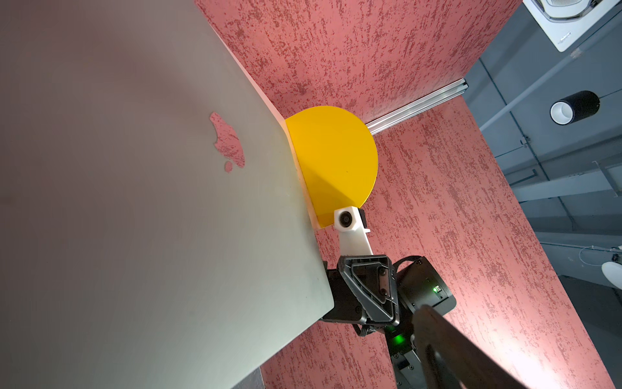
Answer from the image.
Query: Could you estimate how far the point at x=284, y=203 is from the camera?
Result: 20.5 centimetres from the camera.
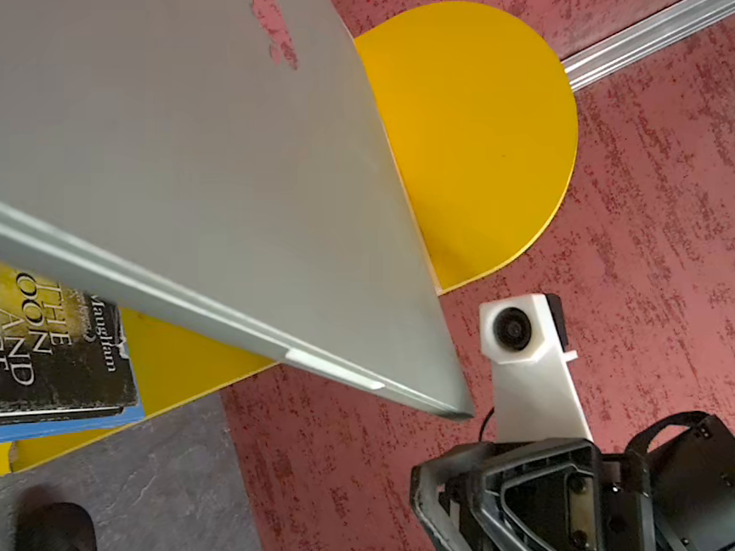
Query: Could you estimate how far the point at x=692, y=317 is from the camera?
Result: 74.0 centimetres from the camera.
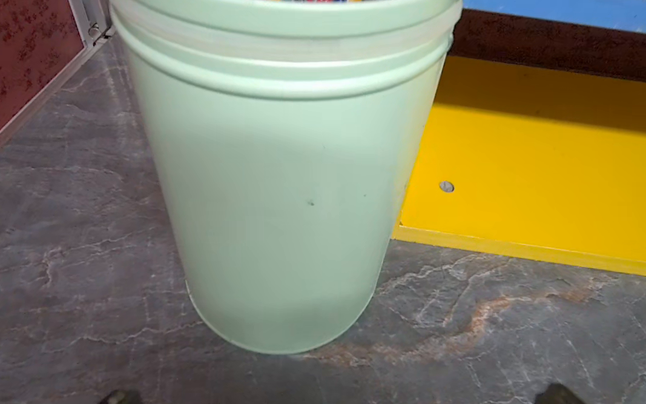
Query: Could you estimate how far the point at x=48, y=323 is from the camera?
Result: 20.2 centimetres from the camera.
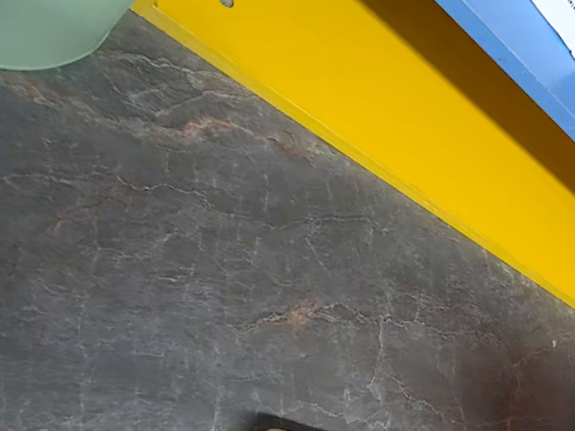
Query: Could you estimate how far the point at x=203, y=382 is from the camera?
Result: 30.5 centimetres from the camera.
